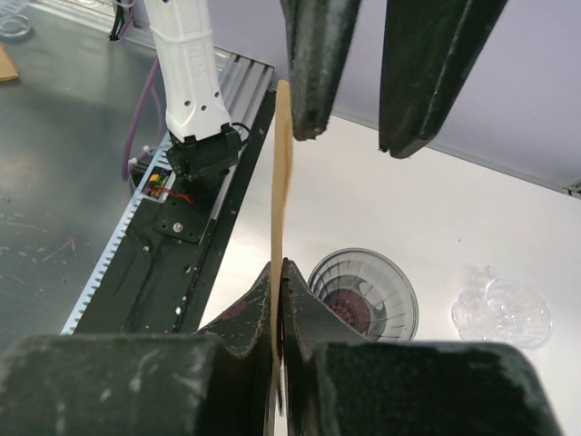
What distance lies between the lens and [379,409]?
0.030 m

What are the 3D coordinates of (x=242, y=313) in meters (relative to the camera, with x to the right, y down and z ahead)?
(-0.012, 0.023, 0.090)

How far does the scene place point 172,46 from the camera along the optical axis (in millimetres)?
349

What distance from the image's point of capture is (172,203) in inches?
21.15

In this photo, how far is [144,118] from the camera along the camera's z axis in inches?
23.76

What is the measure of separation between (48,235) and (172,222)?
0.164 metres

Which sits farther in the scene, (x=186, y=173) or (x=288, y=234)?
(x=288, y=234)

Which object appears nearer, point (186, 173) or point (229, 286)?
point (186, 173)

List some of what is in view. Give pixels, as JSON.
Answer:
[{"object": "ribbed clear funnel-shaped dripper", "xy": [363, 294]}]

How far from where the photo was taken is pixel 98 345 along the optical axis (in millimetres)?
33

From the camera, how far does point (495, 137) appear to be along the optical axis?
2.428ft

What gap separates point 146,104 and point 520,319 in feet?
2.383

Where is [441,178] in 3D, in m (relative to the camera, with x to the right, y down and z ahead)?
(0.291, -0.082, 0.681)

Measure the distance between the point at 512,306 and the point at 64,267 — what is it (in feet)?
2.248

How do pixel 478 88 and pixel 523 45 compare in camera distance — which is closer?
pixel 523 45

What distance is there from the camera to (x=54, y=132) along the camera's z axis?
0.554 m

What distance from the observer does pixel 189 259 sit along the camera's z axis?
511 mm

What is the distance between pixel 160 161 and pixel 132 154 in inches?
1.80
